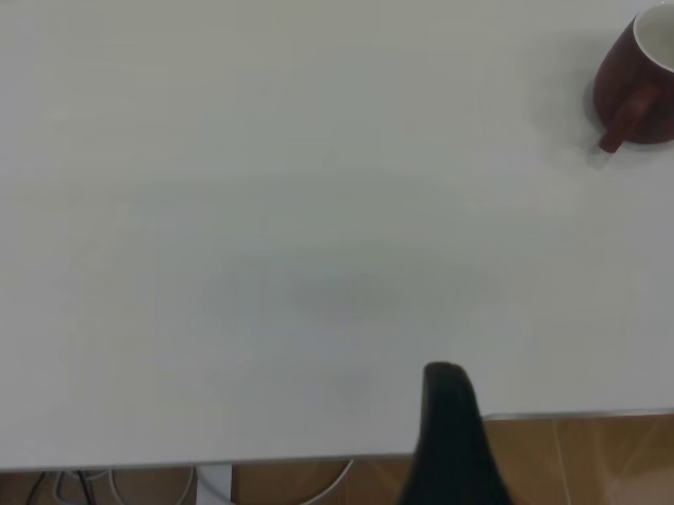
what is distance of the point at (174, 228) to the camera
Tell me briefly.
Estimated at 20.3 inches.
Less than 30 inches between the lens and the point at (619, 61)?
yes
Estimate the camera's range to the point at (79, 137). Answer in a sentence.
It's 21.7 inches away.
